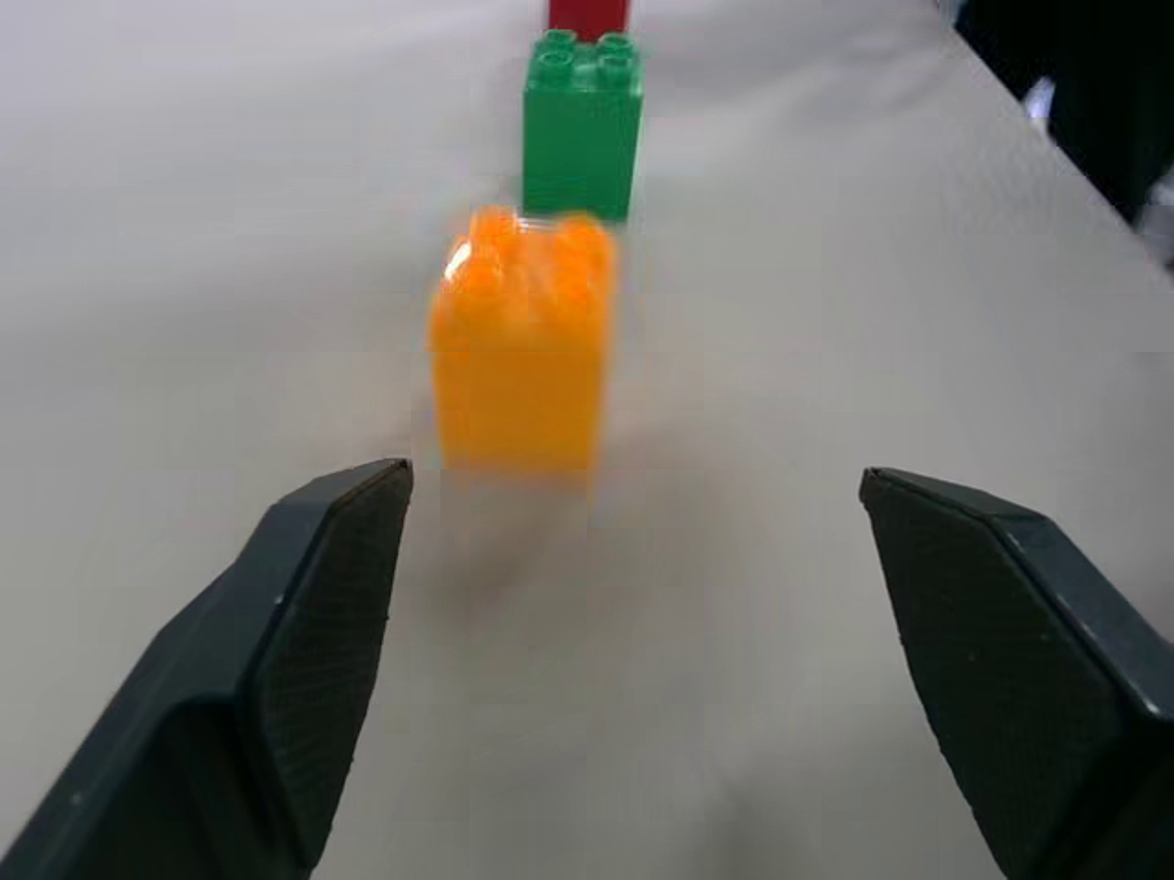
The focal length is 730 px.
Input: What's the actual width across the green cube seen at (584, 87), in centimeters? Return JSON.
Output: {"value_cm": 3.3}
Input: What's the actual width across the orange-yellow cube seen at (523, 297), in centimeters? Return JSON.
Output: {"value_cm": 3.3}
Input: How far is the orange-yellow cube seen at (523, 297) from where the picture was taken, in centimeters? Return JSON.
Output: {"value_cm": 13.5}
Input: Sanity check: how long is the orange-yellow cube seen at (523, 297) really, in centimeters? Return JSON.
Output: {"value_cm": 5.1}
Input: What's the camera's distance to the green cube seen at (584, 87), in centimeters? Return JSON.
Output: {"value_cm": 20.3}
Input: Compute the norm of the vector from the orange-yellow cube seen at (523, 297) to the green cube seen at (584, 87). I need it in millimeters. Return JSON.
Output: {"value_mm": 101}
